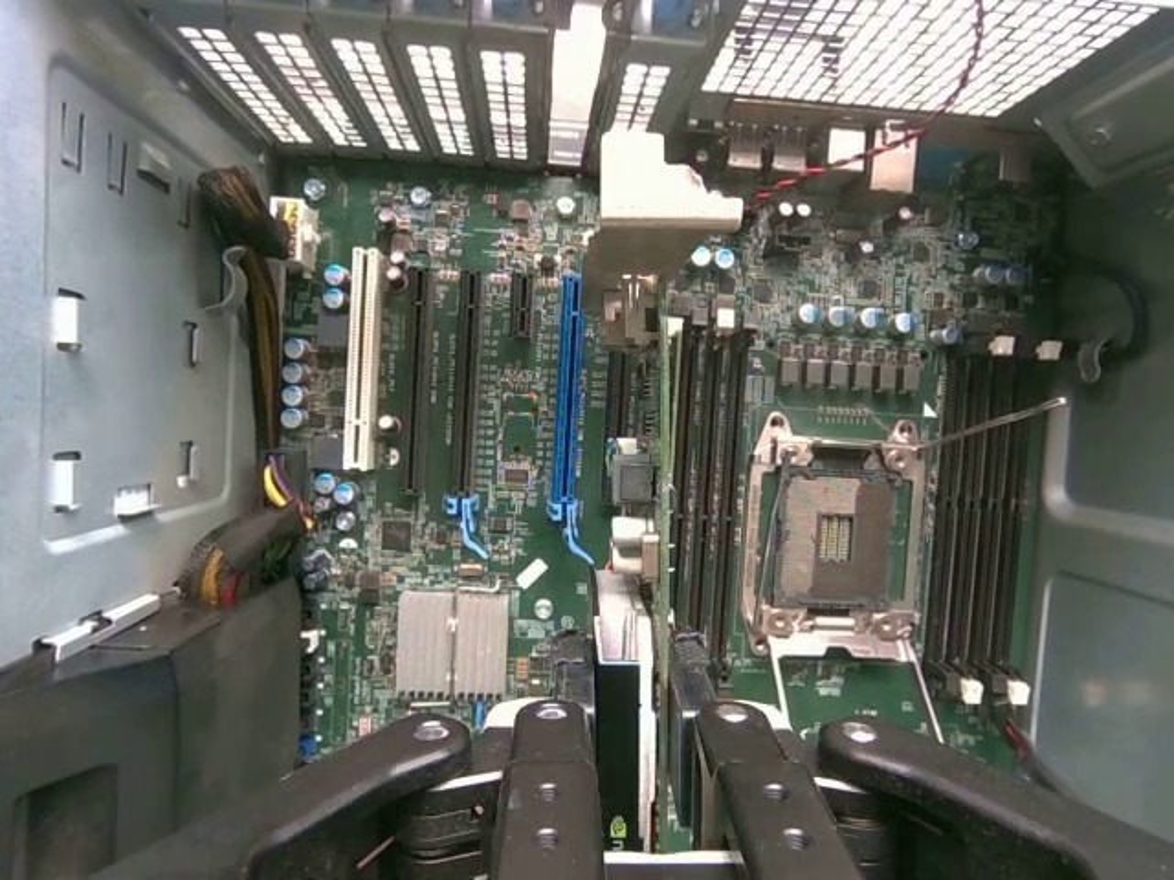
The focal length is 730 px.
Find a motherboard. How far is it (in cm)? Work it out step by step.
Location: (520, 448)
Edge pixels: (302, 453), (1038, 461)
Span in pixels = √((1038 − 302)² + (461 − 453)²) = 736 px
Real span ≈ 31.0 cm
Depth = focal length × real span / span in pixels = 730 × 31.0 / 736 = 30.7 cm
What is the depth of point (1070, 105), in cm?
24.1
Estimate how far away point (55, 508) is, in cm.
16.9
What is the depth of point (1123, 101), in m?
0.224
